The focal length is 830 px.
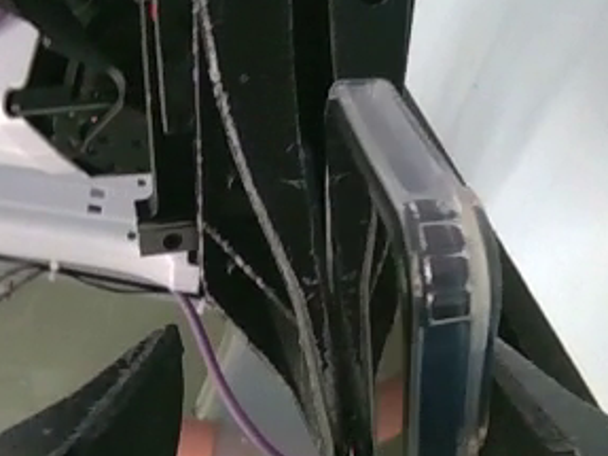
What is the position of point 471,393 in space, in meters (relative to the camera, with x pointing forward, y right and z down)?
(0.113, 0.023, 0.023)

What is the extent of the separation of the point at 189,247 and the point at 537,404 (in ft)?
0.546

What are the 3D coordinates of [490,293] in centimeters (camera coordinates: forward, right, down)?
(11.0, 2.5, 0.9)

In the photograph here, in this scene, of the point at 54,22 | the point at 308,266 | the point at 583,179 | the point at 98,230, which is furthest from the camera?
the point at 98,230

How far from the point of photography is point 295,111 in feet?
0.663

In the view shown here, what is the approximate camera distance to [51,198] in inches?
19.31

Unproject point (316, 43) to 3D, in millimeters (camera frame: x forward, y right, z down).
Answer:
(204, 3, -45)

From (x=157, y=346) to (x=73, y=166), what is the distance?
0.267 meters

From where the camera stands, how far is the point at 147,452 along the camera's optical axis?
0.390 feet

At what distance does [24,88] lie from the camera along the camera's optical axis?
0.355 m

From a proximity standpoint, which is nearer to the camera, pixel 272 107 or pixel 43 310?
pixel 272 107

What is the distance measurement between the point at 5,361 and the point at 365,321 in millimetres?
839

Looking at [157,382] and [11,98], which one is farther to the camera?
[11,98]

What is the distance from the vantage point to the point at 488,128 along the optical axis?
0.522 metres

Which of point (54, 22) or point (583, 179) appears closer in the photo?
point (54, 22)

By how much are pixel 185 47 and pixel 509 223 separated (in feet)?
0.993

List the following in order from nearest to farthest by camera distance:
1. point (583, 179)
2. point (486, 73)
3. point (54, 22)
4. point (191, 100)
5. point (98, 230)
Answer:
point (191, 100) < point (54, 22) < point (583, 179) < point (98, 230) < point (486, 73)

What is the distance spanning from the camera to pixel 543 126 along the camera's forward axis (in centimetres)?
46.0

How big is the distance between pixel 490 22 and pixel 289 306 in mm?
391

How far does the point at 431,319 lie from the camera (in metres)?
0.108

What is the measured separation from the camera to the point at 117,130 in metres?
0.337

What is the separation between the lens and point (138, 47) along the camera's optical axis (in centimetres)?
30.7

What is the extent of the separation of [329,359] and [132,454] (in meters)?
0.089
